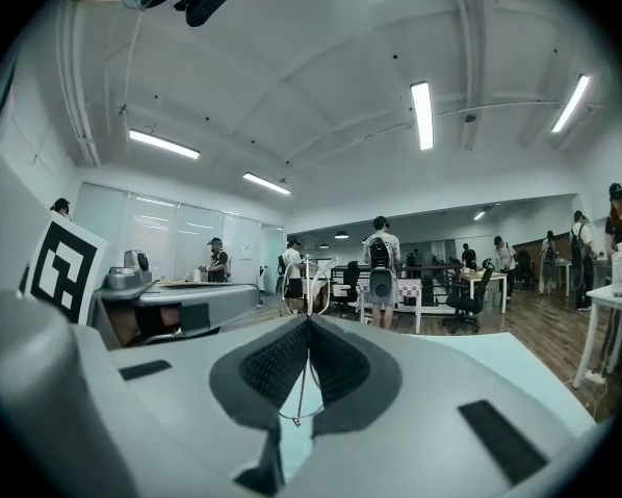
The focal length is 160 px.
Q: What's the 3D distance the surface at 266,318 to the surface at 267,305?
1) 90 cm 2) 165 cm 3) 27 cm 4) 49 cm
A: 1
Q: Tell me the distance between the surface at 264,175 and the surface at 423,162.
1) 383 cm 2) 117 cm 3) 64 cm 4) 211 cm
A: 1
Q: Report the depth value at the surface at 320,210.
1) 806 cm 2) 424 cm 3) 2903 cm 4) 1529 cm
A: 2
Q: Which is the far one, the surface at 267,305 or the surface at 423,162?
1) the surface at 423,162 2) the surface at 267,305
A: 2
